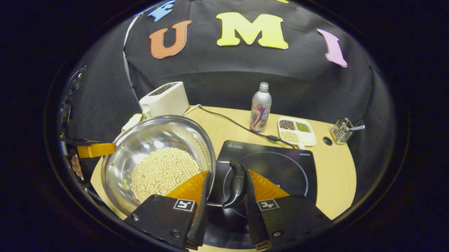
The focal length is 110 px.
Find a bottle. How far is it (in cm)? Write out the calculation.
Pixel: (261, 108)
Opposite edges: (251, 105), (270, 109)
Apparent span = √((270 - 251)² + (109 - 105)²) = 19 px
Real span ≈ 6.2 cm
Depth = focal length × real span / apparent span = 110 × 6.2 / 19 = 35.9 cm
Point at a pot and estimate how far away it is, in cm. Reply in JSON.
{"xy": [158, 134], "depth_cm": 25.1}
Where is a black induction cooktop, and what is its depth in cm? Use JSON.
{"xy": [281, 165], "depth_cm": 23.7}
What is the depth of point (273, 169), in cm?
23.0
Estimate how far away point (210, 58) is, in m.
0.491
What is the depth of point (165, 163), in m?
0.216
